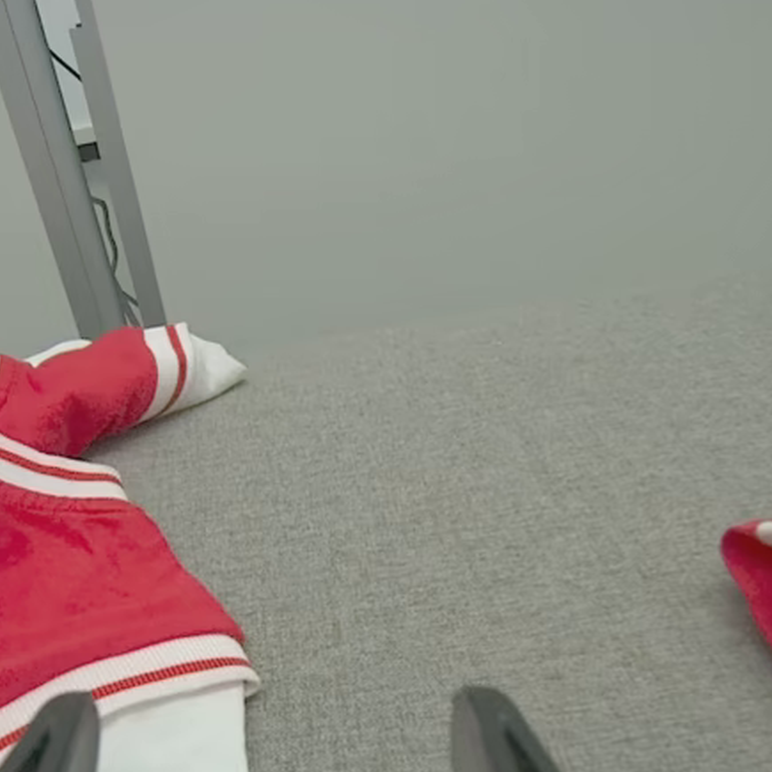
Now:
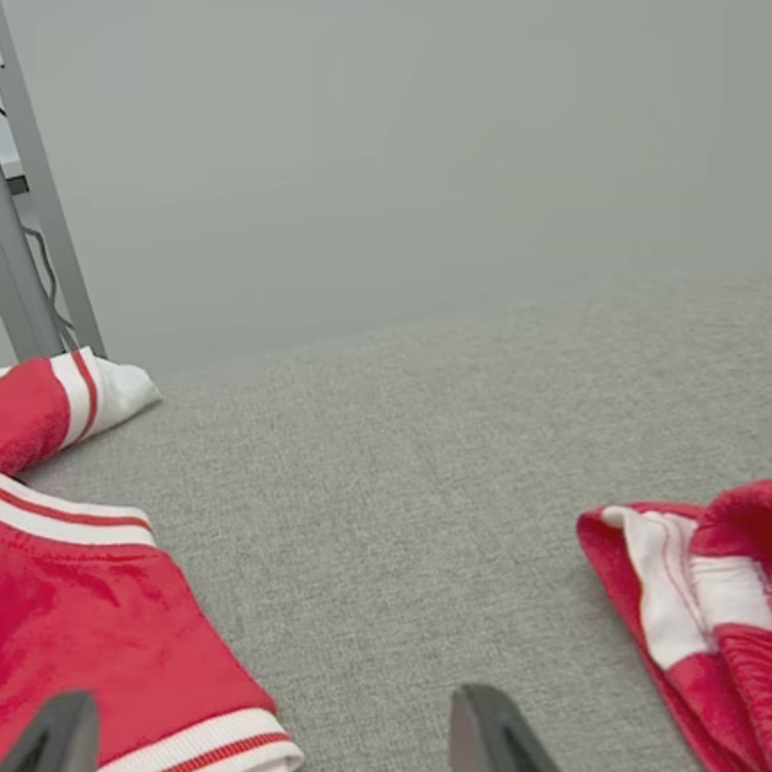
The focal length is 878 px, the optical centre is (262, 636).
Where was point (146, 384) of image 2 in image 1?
[232, 362]
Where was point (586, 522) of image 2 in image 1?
[734, 537]
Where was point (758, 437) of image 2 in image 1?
out of view
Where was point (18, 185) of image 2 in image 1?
[89, 152]
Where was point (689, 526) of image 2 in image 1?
out of view
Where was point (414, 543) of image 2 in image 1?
[527, 550]
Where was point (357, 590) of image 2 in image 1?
[466, 598]
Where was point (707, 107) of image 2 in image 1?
out of view
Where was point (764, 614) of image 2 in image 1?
out of view
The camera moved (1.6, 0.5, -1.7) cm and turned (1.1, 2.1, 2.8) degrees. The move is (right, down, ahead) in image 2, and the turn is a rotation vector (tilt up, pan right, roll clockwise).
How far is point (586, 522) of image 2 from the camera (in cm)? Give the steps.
Match in image 1: (734, 537)
Lens distortion: small
Corrected for the turn = (734, 537) rotated by (-1.1, -2.1, -2.8) degrees = (688, 534)
Disparity in x = 688 − 586 = 102 px
Pixels from centre = 688 − 262 = 426 px
Depth = (focal length × move right − pixels from centre × move ahead) / disparity = (878 × 1.6 − 426 × (-1.7)) / 102 = (1404.8 − (-724.2)) / 102 = 2129 / 102 = 20.9 cm
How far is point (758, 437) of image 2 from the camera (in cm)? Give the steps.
Match in image 1: out of view, so can't triangulate
Depth by eye ≈ 25.9 cm
